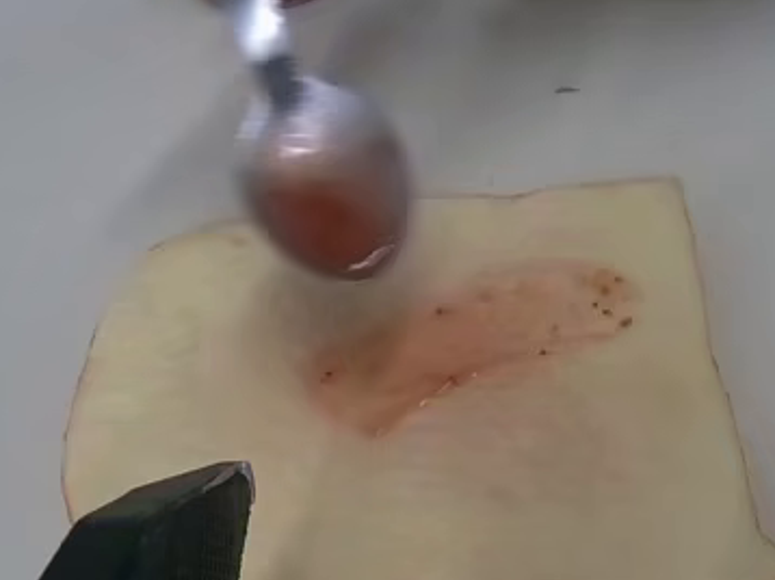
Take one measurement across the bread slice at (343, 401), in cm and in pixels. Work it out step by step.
Physical size ≈ 13.3 cm
Endpoints: (71, 404), (725, 397)
Size in the image = √((725 − 71)² + (404 − 397)²) = 654 px
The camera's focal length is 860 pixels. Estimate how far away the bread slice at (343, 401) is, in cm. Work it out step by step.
Distance = focal length × physical size / size in the image = 860 × 13.3 / 654 = 17.5 cm
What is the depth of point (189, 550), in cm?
8.2
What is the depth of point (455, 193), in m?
0.22
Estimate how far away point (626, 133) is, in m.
0.23
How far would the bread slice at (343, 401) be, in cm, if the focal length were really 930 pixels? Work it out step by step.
Distance = focal length × physical size / size in the image = 930 × 13.3 / 654 = 18.9 cm
